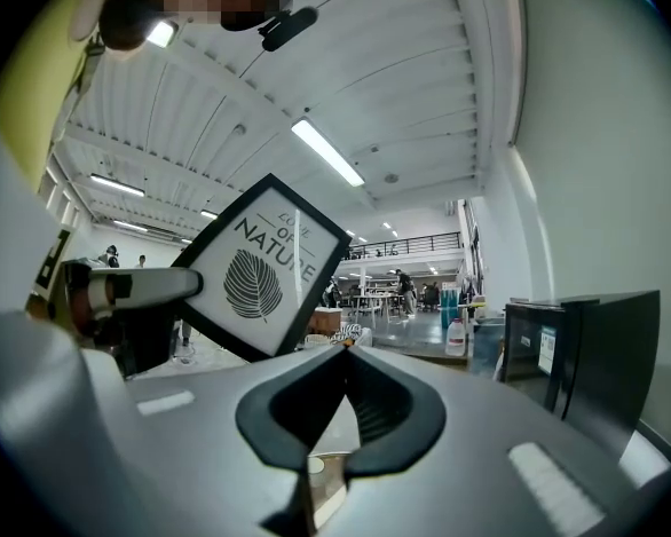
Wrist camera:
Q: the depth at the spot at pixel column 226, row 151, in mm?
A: I'd say 1873 mm.
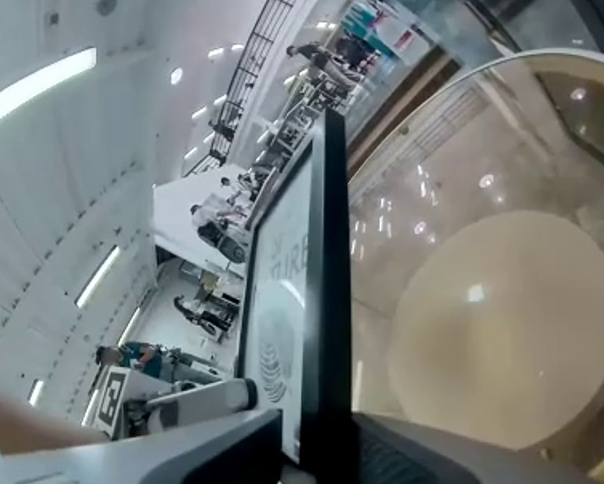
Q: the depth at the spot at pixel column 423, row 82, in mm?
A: I'd say 1689 mm.
